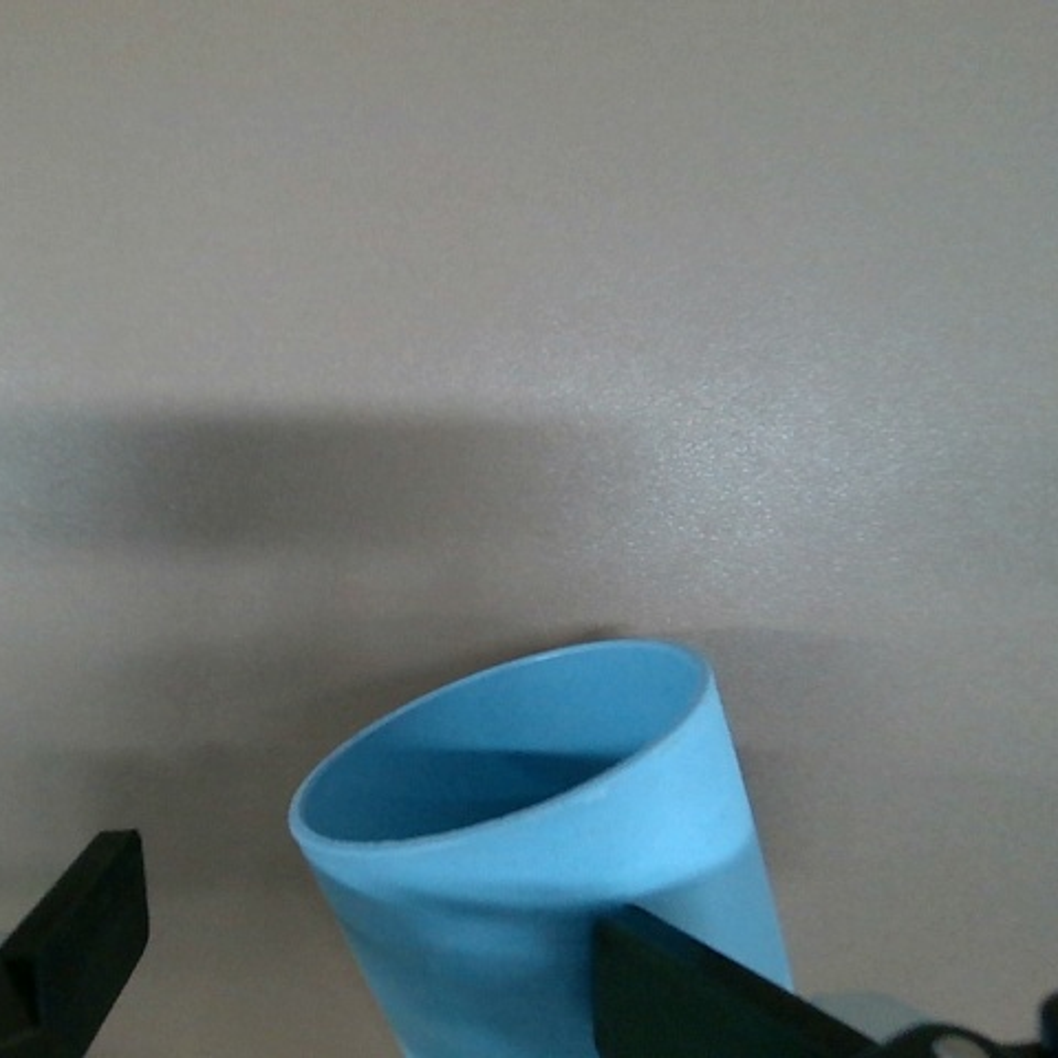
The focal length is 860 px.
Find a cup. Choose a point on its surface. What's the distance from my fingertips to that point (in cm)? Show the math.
Where the fingertips would meet: at (390, 843), depth ≈ 16.4 cm
Cup: at (605, 805), depth ≈ 12.8 cm
Forward = object depth − fingertip depth = 12.8 − 16.4 = -3.6 cm
Right of the fingertips ≈ 3.5 cm
Down from the fingertips ≈ -1.9 cm
Total distance = √(forward² + right² + down²) = √((-3.6)² + 3.5² + (-1.9)²) = 5.4 cm
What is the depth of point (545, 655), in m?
0.18
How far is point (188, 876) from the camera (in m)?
0.20
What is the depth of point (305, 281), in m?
0.19
